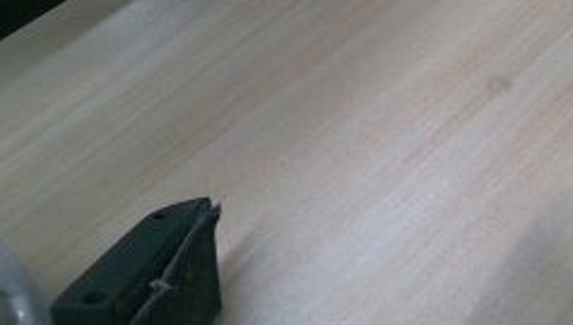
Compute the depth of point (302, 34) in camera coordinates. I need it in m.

Roughly 0.141m.

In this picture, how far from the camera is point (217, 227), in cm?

Roughly 11.3cm.

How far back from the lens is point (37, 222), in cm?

Roughly 11.9cm.

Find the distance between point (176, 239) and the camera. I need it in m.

Roughly 0.079m.

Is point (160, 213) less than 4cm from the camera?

No.

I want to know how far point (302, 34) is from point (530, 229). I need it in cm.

Roughly 7.6cm.

